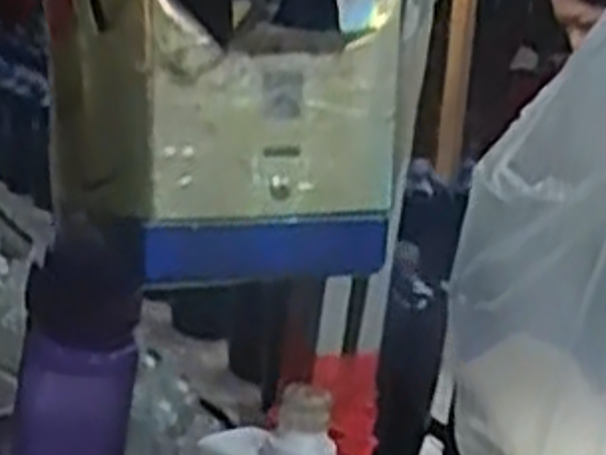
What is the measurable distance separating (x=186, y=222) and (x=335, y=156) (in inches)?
3.36

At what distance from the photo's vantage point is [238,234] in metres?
0.59

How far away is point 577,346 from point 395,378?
0.52 metres

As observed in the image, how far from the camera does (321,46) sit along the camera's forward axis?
1.933 feet

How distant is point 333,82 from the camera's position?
0.60m

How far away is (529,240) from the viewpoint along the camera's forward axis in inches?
19.38

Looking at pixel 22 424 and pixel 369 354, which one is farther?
pixel 22 424

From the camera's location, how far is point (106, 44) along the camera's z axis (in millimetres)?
585

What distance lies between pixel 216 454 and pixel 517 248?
212mm

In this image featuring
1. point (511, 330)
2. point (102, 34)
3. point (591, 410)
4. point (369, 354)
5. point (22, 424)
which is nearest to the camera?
point (591, 410)

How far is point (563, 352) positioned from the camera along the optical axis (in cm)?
47.7

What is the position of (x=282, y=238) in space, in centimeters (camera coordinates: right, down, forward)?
(-1.0, 0.5, 60.8)

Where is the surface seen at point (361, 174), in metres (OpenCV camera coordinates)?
(0.029, -0.026, 0.623)

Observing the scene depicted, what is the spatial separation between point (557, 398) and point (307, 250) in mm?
184

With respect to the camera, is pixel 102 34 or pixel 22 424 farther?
pixel 22 424

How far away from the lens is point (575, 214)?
47.7cm

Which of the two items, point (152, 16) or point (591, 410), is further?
point (152, 16)

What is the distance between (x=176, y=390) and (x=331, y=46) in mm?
424

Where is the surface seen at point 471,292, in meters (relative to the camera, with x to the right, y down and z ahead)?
(0.070, 0.027, 0.523)

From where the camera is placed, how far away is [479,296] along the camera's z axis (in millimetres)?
522

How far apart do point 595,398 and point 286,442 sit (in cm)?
20.0

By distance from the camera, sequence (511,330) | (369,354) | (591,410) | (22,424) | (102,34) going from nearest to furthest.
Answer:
1. (591,410)
2. (511,330)
3. (102,34)
4. (369,354)
5. (22,424)

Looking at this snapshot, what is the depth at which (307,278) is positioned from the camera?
63.8 cm
